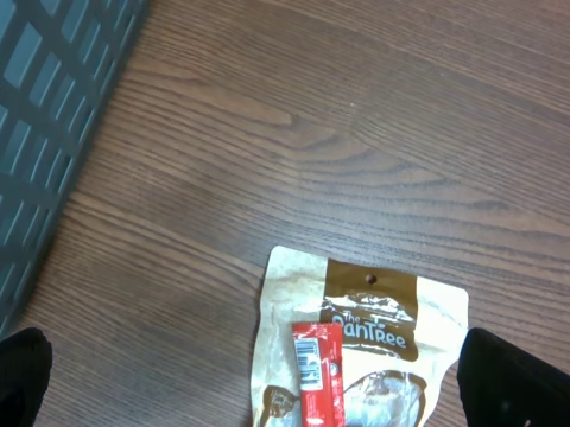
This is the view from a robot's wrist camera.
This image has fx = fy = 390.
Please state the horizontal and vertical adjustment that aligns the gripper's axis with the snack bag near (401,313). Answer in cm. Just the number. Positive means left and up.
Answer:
(-11.1, -11.4)
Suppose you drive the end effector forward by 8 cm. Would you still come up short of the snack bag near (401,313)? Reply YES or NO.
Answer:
YES
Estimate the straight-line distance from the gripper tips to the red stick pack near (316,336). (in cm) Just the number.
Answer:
17.9
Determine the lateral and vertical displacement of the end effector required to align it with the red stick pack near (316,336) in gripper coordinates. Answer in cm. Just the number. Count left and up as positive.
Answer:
(-4.6, -11.6)
